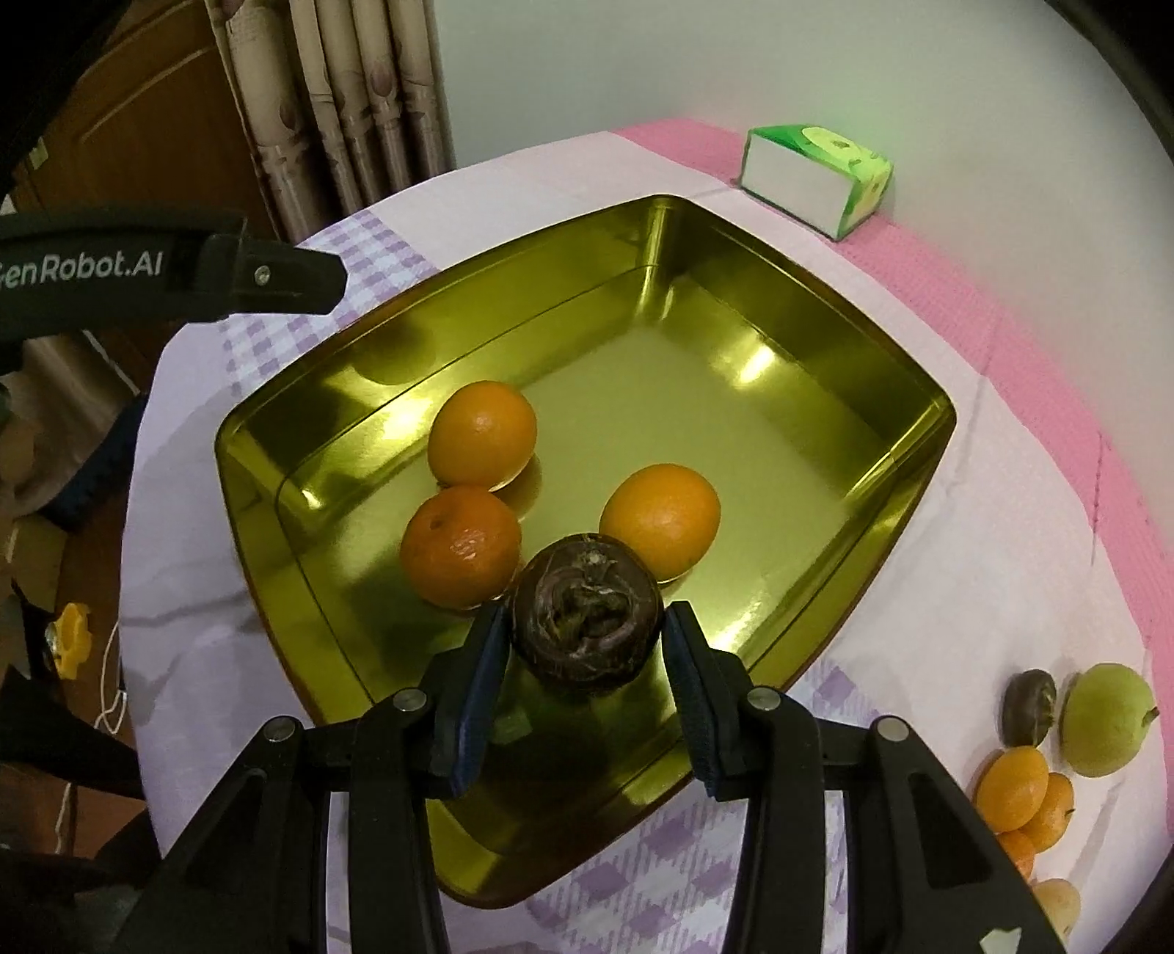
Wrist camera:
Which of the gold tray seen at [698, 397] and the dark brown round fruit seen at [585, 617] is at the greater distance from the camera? The gold tray.
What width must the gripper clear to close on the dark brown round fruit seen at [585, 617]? 0.040 meters.
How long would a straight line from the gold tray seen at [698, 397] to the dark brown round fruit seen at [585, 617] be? 0.118 meters.
